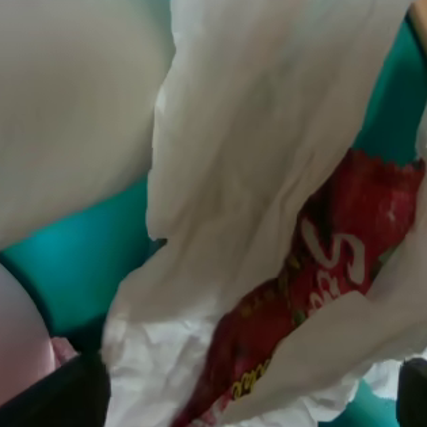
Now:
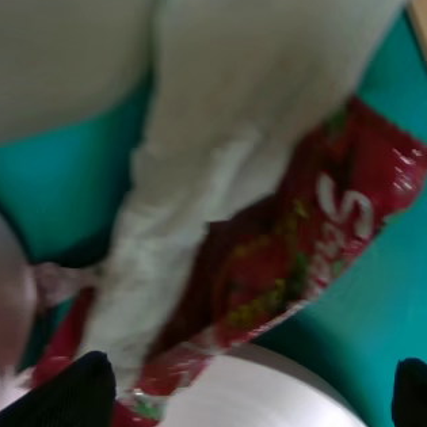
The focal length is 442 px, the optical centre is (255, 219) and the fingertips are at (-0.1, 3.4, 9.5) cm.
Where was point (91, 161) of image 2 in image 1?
[111, 238]
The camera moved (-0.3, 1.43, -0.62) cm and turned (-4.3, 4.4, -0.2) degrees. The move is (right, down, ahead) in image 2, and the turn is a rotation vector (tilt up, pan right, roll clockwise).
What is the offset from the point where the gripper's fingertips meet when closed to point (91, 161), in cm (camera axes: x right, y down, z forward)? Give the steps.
Same point in image 1: (111, 238)
Lens distortion: small
Corrected for the turn = (111, 238) rotated by (4.3, -4.4, 0.2) degrees = (72, 204)
Disparity in y = 204 − 161 = 43 px
Pixels from centre = 204 − 219 = -15 px
Depth = (focal length × move down − pixels from centre × move ahead) / disparity = (442 × 1.43 − (-15) × (-0.62)) / 43 = (632.06 − 9.3) / 43 = 622.76 / 43 = 14.5 cm
Right of the camera = (x − centre x) × depth / focal length = (91 − 255) × 14.5 / 442 = -5.4 cm
Down from the camera = (y − centre y) × depth / focal length = (161 − 219) × 14.5 / 442 = -1.9 cm
From the fingertips = (right, down, depth) − fingertips = (-5.4, -1.9, 14.5) − (-0.1, 3.4, 9.5) = (-5.3, -5.3, 5.0) cm
Between the fingers? no
